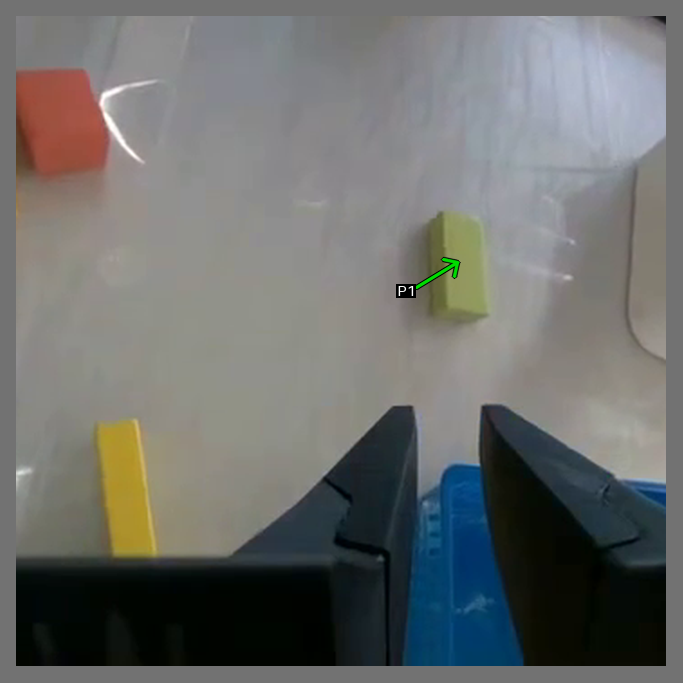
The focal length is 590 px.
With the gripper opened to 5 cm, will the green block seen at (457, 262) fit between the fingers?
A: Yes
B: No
A

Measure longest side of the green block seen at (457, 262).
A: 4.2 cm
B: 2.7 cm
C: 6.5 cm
C

